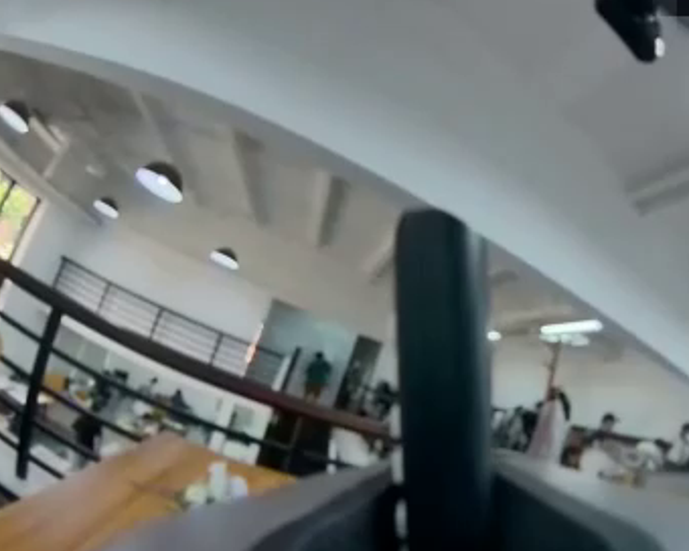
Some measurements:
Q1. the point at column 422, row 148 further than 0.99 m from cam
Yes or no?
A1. yes

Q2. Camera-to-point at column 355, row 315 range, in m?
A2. About 7.10 m.

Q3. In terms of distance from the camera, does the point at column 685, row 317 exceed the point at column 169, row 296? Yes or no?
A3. no

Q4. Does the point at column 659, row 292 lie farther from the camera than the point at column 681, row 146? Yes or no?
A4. yes

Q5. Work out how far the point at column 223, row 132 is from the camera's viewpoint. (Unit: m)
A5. I'd estimate 4.28 m.

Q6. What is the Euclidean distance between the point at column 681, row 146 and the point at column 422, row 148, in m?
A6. Looks like 2.27 m.

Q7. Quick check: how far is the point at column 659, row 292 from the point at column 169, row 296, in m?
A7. The distance is about 7.82 m.

